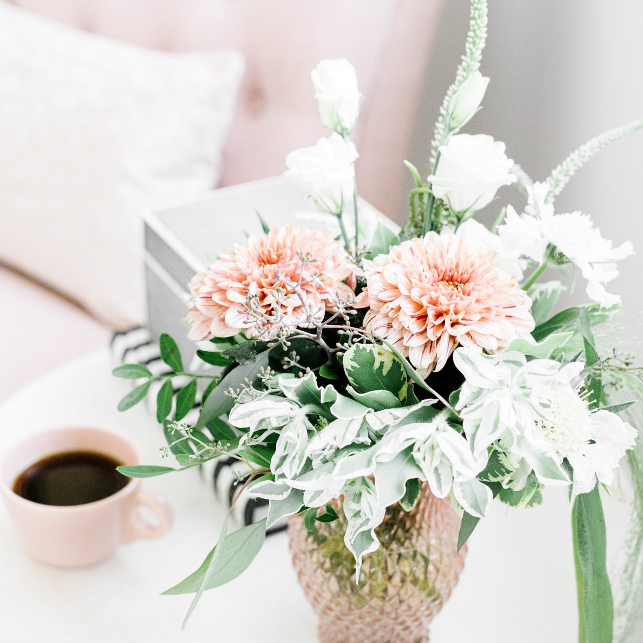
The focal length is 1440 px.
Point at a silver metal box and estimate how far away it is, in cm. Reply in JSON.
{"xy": [211, 238], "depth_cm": 117.5}
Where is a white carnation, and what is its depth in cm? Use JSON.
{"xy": [565, 242], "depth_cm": 88.5}
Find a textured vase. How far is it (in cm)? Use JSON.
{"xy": [383, 584], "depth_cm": 97.6}
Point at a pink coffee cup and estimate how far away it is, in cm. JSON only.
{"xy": [81, 519], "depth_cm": 109.0}
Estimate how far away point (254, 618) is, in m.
1.108
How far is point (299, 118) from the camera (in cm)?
154.6
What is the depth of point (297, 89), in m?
1.543
